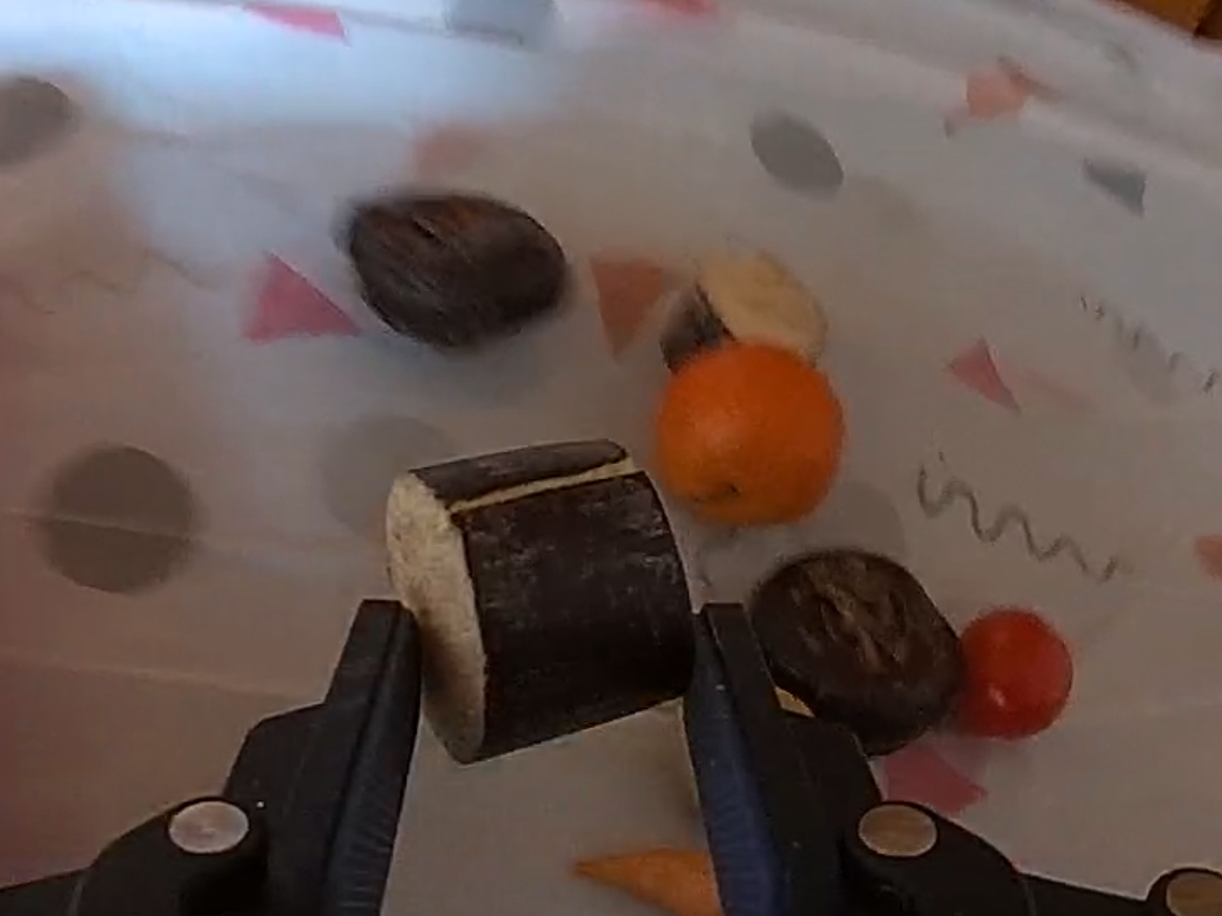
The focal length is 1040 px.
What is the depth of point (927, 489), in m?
0.241
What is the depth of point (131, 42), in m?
0.248
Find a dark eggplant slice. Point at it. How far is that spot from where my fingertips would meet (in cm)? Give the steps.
Where the fingertips would meet: at (544, 628), depth: about 13.1 cm
Dark eggplant slice: at (540, 594), depth: about 10.3 cm
Forward = object depth - fingertip depth = 10.3 - 13.1 = -2.8 cm
Right of the fingertips: about 0.0 cm
Down from the fingertips: about -1.1 cm
Straight-line distance = sqrt(forward^2 + right^2 + down^2) = sqrt((-2.8)^2 + 0.0^2 + (-1.1)^2) = 3.0 cm
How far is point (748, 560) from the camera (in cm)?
21.5
